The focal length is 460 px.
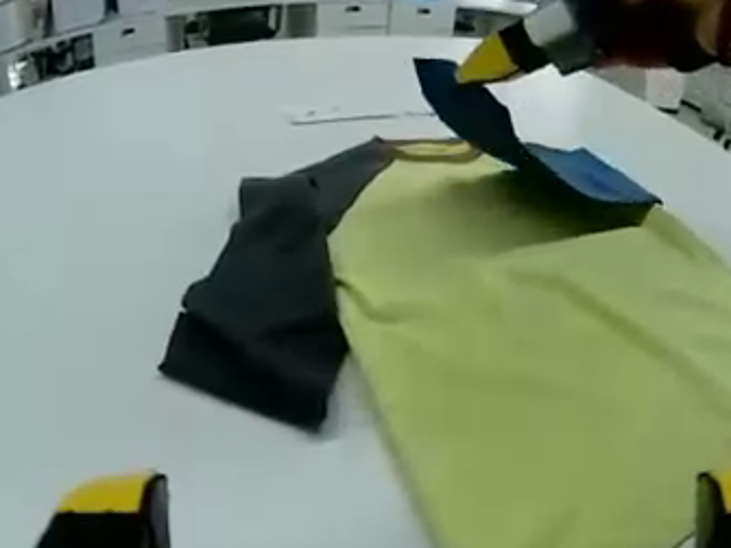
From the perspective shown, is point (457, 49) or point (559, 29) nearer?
point (559, 29)

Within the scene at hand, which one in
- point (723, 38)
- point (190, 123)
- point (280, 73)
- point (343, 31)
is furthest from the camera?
point (343, 31)

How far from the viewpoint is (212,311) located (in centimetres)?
26.5

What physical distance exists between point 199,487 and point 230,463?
0.02 metres

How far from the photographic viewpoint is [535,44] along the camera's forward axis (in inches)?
9.87

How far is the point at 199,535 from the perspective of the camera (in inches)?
6.77

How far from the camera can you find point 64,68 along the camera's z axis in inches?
99.47

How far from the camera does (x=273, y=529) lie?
0.582 ft

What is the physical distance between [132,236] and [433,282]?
0.25 m

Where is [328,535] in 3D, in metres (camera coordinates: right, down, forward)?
(-0.019, 0.112, 0.176)

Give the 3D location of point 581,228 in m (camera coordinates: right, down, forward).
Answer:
(0.188, -0.041, 0.370)

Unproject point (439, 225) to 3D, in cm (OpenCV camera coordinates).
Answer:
(5.8, -3.8, 35.8)

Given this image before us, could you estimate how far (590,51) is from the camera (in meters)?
0.24

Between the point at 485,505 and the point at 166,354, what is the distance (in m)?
0.19

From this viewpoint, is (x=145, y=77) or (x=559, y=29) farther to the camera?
(x=145, y=77)

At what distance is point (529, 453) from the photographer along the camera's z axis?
0.20 metres

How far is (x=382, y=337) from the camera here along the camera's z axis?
0.864 ft

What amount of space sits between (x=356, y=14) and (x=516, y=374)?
240.0cm

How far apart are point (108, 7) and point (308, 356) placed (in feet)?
7.85

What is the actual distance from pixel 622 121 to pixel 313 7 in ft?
6.61

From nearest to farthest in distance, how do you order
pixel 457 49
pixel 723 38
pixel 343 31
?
pixel 723 38 < pixel 457 49 < pixel 343 31

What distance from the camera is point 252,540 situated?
6.79 inches

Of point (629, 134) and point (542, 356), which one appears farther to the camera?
point (629, 134)
